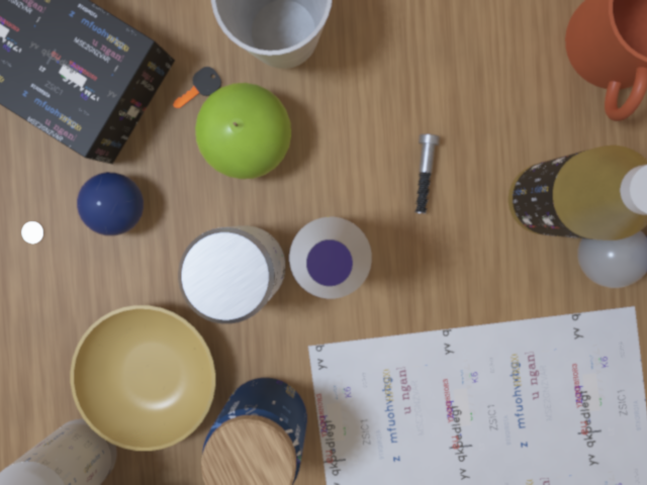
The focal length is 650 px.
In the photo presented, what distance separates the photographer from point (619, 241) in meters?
0.539

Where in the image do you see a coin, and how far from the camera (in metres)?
(32, 232), 0.604 metres

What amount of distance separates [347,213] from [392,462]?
23.4 centimetres

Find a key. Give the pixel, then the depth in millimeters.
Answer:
[201, 85], 594 millimeters

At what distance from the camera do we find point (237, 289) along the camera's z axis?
19.40 inches

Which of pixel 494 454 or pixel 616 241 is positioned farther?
pixel 494 454

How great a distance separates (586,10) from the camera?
0.541m

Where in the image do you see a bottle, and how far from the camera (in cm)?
[331, 258], 41.9 cm

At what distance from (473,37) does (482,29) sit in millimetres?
11

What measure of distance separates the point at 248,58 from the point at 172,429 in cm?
34.6

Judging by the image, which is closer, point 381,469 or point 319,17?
point 319,17

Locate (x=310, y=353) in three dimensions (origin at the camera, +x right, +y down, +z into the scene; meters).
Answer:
(-0.012, 0.102, 0.604)

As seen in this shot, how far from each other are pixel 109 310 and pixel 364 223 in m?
0.251

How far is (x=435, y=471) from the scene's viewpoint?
23.83 inches

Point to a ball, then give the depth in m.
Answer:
[110, 203], 0.548 m

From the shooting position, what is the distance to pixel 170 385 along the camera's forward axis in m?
0.604

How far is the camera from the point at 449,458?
605mm

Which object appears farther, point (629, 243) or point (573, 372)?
point (573, 372)

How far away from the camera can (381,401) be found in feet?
1.982

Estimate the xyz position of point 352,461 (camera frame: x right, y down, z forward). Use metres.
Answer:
(0.027, 0.203, 0.607)

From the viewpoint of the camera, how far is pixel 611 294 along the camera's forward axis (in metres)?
0.595
